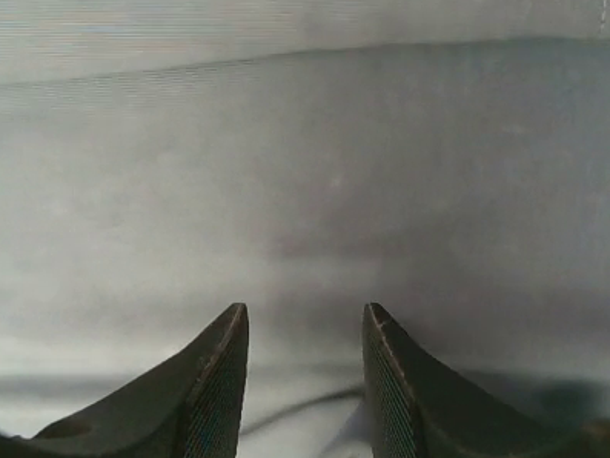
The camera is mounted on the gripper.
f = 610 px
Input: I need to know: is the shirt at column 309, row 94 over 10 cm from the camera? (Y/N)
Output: Y
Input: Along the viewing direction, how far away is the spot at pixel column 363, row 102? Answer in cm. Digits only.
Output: 13.4
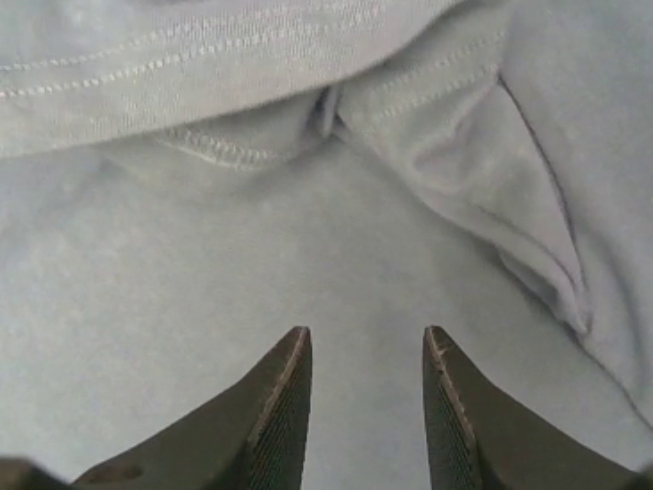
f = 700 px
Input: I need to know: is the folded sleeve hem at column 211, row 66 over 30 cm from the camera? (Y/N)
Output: N
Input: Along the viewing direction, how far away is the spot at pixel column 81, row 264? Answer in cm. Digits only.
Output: 26.7
